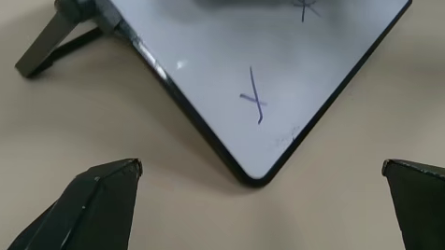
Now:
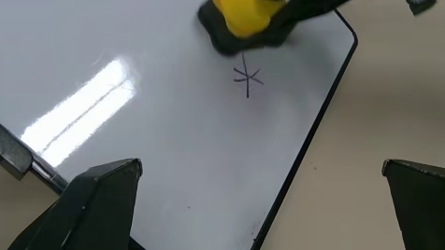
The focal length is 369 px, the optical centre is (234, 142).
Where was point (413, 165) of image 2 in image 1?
on the gripper
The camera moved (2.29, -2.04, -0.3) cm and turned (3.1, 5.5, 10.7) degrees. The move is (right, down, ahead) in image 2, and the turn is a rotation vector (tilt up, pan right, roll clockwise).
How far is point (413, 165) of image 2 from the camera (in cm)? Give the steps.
In image 1: it moves with the camera, so can't triangulate
Estimated depth ~ 9.3 cm
